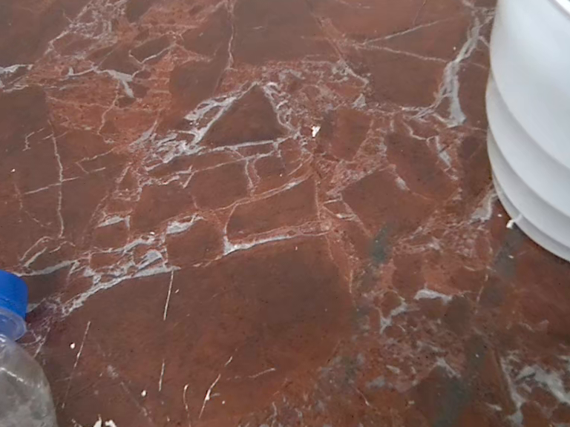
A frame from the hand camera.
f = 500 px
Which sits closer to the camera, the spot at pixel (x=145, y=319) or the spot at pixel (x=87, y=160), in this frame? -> spot at pixel (x=145, y=319)
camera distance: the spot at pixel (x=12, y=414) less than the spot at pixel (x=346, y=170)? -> yes
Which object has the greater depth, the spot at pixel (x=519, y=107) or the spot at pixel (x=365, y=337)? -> spot at pixel (x=365, y=337)
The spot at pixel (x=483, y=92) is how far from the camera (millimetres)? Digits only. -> 260
